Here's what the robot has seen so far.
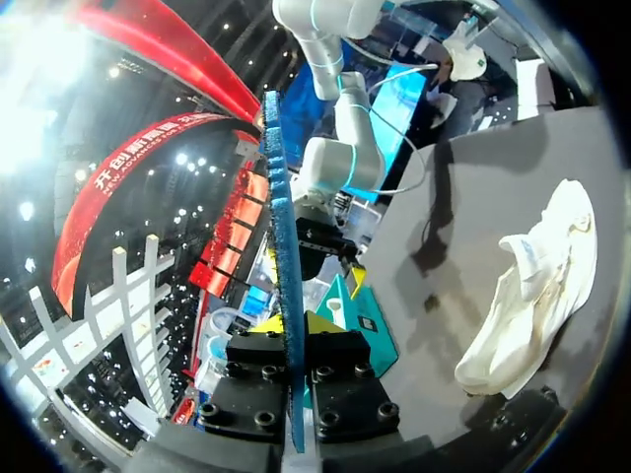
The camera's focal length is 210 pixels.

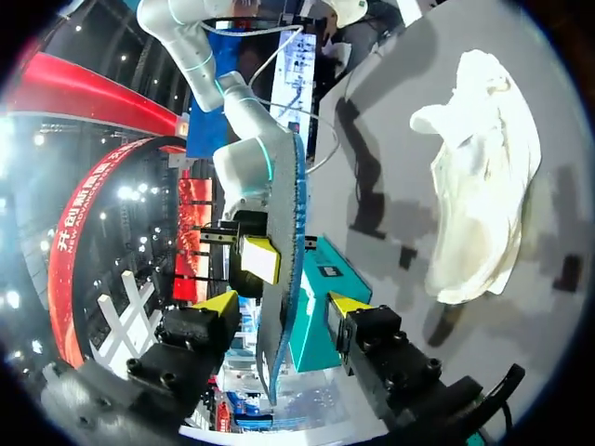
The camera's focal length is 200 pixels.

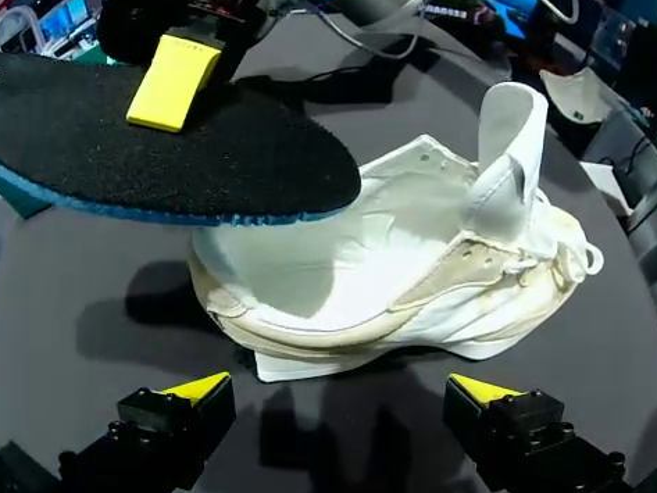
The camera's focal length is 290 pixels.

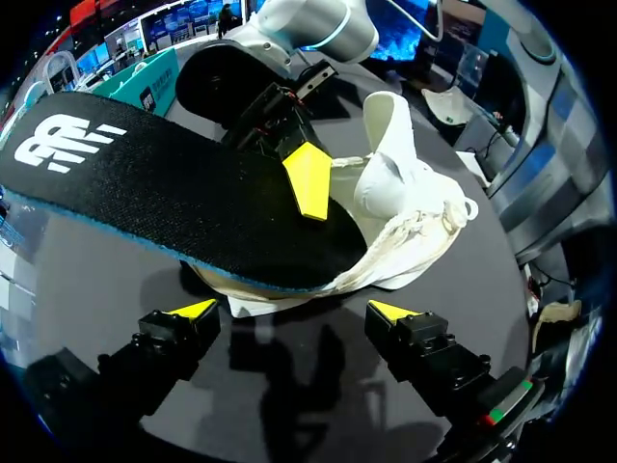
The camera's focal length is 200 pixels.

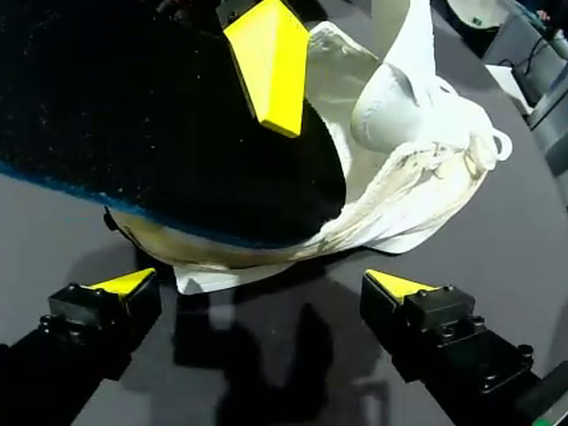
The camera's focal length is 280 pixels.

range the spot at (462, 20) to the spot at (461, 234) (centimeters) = 193
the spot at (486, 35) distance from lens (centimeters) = 121
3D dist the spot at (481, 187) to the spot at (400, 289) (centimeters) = 20
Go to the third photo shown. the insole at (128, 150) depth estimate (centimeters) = 7
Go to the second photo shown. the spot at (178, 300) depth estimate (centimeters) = 698
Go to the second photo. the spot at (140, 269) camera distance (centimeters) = 510
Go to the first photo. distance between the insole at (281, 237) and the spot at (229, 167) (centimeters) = 785
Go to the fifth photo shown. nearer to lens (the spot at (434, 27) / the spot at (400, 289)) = spot at (400, 289)
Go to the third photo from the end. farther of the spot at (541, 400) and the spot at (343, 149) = spot at (343, 149)
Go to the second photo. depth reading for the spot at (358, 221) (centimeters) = 50
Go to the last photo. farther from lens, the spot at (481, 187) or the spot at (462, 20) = spot at (462, 20)
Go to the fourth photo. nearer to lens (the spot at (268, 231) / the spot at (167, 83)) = spot at (268, 231)
